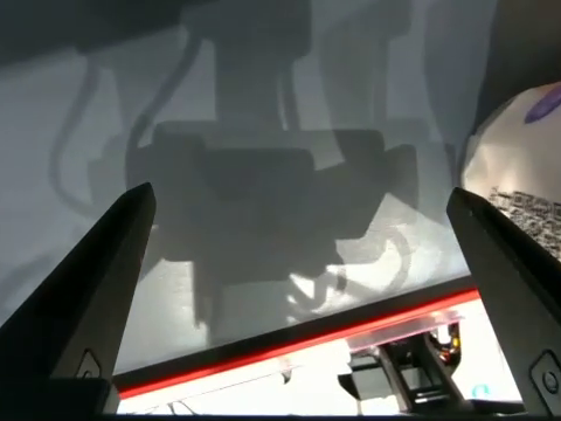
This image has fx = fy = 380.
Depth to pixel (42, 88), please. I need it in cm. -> approx. 12.9 centimetres
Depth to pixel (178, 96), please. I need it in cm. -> approx. 13.4 centimetres
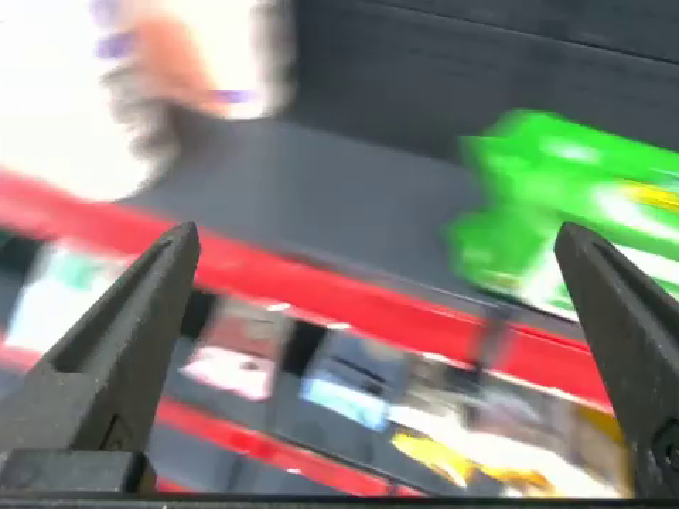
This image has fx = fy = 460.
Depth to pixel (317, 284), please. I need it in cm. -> approx. 31.9 centimetres
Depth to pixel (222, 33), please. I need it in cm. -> approx. 35.1 centimetres
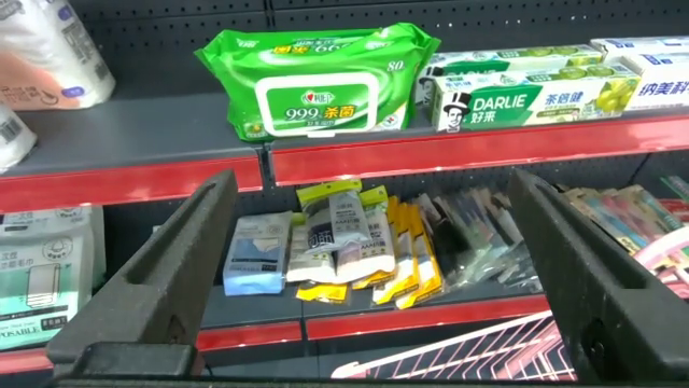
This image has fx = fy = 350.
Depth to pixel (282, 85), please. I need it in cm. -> approx. 33.4 centimetres
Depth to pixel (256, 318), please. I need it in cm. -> approx. 76.6 centimetres
